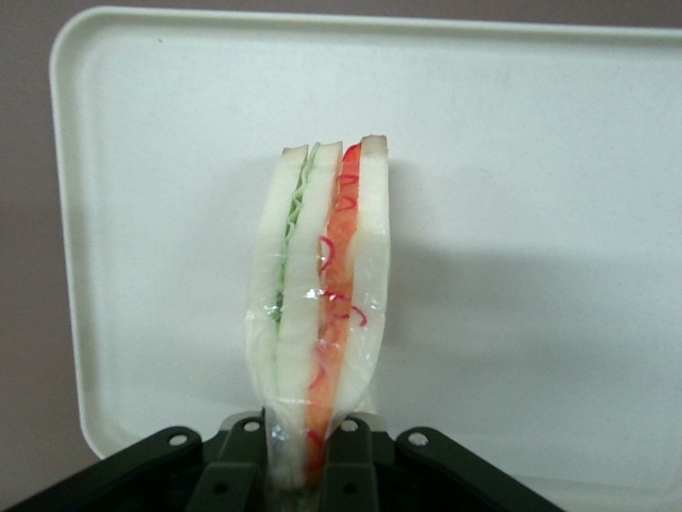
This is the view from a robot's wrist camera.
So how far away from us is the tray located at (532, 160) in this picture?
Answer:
It's about 21.1 cm away.
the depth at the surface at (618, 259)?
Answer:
Roughly 21.8 cm.
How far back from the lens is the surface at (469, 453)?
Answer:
I'd estimate 10.4 cm.
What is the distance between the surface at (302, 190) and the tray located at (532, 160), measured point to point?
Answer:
About 12.7 cm, straight-line.
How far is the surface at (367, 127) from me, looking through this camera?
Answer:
Its depth is about 21.4 cm.
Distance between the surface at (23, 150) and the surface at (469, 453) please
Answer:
About 27.2 cm apart.
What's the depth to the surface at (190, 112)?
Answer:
About 22.0 cm from the camera.
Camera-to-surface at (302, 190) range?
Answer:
It's about 15.9 cm away.
